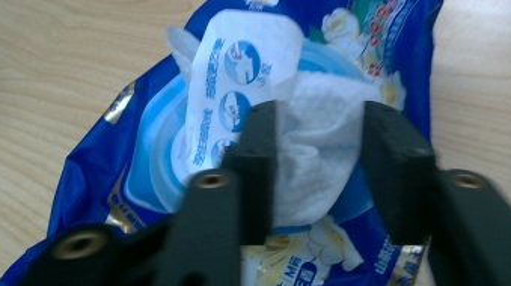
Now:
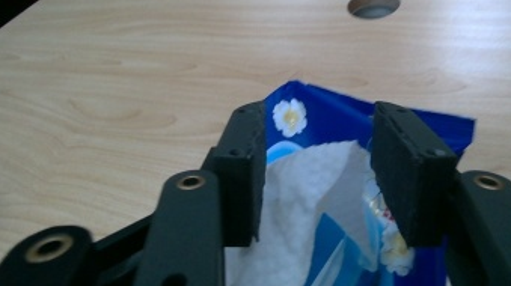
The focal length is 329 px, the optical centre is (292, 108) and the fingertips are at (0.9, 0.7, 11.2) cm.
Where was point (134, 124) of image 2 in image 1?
[144, 8]
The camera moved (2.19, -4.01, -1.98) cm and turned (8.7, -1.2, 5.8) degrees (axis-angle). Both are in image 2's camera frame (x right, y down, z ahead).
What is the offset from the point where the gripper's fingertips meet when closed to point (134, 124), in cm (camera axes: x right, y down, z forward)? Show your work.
Same point in image 1: (144, 8)
Lens distortion: small
Corrected for the turn = (144, 8) rotated by (-8.7, 1.2, -5.8) degrees = (150, 75)
Parallax in y = 75 − 124 = -49 px
Pixels from centre = 75 − 108 = -33 px
Depth = (focal length × move down − pixels from centre × move ahead) ÷ parallax = (329 × (-4.01) − (-33) × (-1.98)) ÷ (-49) = (-1319.29 − 65.34) ÷ (-49) = -1384.63 ÷ (-49) = 28.3 cm
Right of the camera = (x − centre x) × depth ÷ focal length = (134 − 292) × 28.3 ÷ 329 = -13.6 cm
Down from the camera = (y − centre y) × depth ÷ focal length = (124 − 108) × 28.3 ÷ 329 = 1.4 cm
Offset = (right, down, depth) − fingertips = (-13.6, 1.4, 28.3) − (0.9, 0.7, 11.2) = (-14.5, 0.7, 17.1) cm
Is that point where the fingertips would close? no
